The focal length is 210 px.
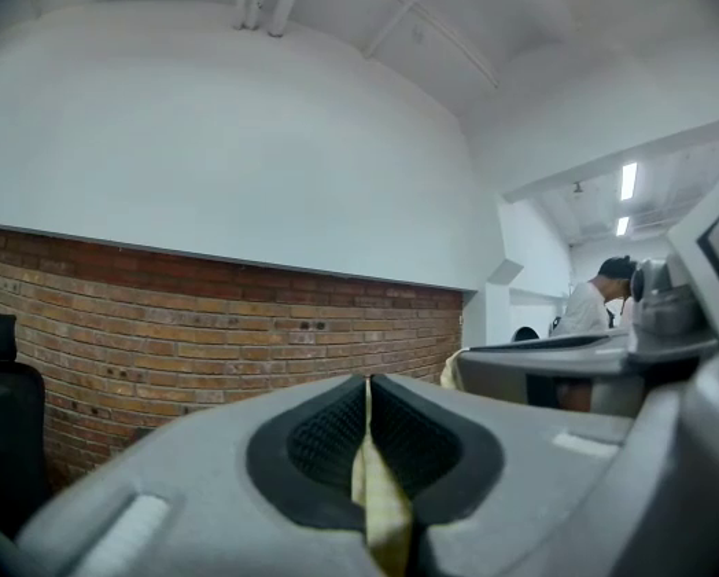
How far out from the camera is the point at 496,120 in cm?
122.4

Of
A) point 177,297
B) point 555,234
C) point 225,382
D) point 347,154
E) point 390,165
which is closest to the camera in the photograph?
point 177,297

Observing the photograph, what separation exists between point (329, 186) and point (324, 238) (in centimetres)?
24.6

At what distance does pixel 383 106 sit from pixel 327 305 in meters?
1.282

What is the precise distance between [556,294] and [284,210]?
4131 mm

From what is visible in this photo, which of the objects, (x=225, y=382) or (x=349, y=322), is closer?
(x=225, y=382)

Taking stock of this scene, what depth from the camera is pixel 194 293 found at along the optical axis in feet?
2.245

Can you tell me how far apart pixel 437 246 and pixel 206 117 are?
131.9 cm

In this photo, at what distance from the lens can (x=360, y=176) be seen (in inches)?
36.47

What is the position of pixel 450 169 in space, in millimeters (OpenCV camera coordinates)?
(680, -887, 1324)

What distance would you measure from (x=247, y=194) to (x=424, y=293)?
3.556ft

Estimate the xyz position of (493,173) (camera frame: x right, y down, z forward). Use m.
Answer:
(1.061, -0.904, 1.318)

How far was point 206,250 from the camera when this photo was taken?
0.609 meters

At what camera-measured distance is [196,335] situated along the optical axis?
682 mm

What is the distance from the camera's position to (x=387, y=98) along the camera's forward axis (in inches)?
42.17

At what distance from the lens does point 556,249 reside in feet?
9.859

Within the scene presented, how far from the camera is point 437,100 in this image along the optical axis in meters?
1.389

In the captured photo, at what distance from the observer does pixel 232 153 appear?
2.107 ft

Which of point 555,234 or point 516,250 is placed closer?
point 516,250

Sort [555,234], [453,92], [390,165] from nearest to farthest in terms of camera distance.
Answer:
[390,165]
[453,92]
[555,234]

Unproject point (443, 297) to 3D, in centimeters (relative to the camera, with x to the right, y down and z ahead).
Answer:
(58.0, 6.6, 135.9)

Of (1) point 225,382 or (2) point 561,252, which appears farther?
(2) point 561,252

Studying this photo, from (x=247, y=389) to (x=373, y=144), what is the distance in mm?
1336
